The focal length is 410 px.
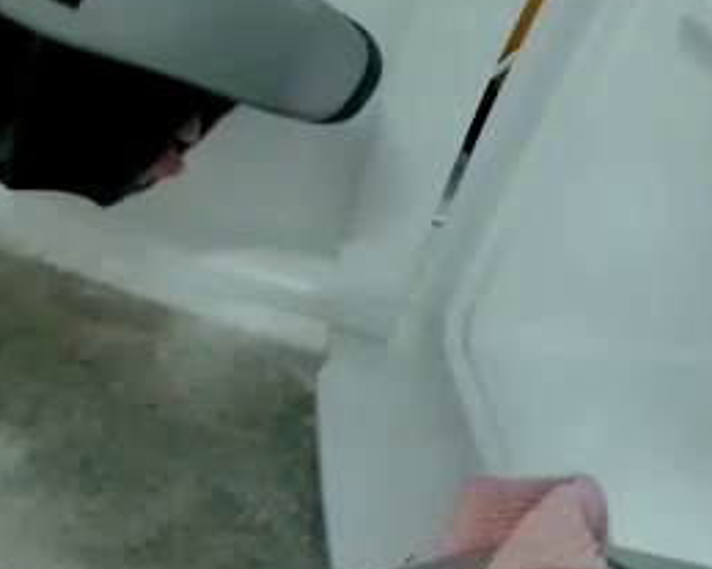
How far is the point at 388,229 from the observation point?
17.0cm

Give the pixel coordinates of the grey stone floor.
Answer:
[45, 427]

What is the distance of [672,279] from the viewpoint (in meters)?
0.142

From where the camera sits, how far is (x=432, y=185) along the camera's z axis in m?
0.158

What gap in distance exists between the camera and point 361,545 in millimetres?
125

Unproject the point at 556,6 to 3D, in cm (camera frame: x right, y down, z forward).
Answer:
(5.4, -9.2, 11.3)

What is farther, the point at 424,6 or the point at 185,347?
the point at 185,347

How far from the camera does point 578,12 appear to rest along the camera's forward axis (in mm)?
103

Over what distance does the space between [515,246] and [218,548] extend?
0.554ft

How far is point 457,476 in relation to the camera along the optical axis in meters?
0.140

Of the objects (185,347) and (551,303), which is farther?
(185,347)

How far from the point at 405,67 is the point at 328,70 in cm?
5.8

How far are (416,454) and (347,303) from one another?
73 mm

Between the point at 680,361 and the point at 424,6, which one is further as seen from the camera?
the point at 680,361

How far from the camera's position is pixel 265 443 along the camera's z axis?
0.202 meters

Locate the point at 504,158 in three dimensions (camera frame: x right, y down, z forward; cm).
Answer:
(4.7, -4.4, 13.4)

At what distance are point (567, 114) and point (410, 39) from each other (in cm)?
5.7

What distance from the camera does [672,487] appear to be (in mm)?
131
